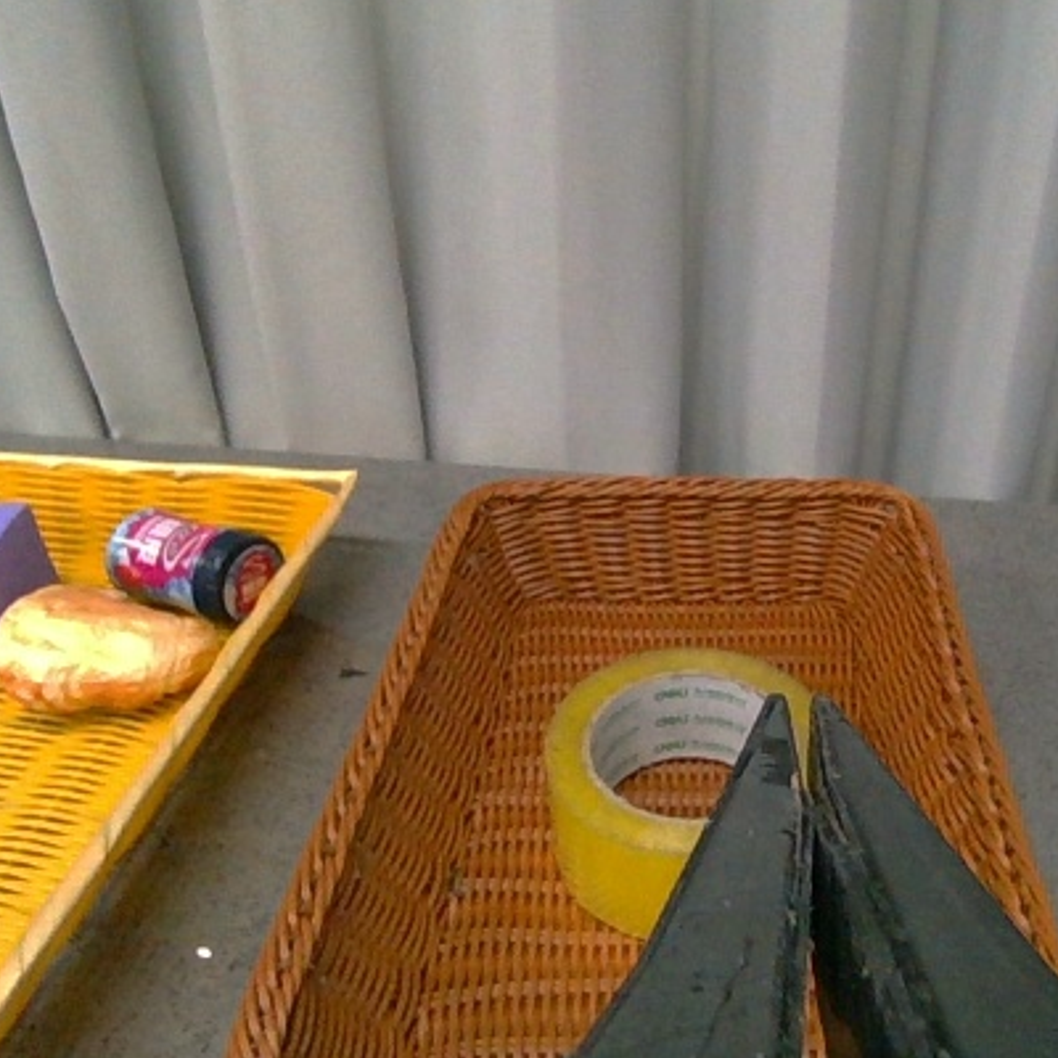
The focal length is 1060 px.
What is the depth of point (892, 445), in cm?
73.5
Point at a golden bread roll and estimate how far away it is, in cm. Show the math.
Pixel: (75, 649)
Opposite edges: (100, 707), (109, 591)
Apparent size = √((109 - 100)² + (707 - 591)²) = 116 px
Actual size ≈ 5.4 cm
Distance from the camera = focal length × actual size / apparent size = 1060 × 5.4 / 116 = 49.3 cm
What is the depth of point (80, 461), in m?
0.579
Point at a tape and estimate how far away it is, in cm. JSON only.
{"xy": [686, 702], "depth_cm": 44.4}
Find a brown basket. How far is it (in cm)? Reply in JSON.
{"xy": [432, 966], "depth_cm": 36.7}
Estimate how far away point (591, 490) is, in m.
0.550
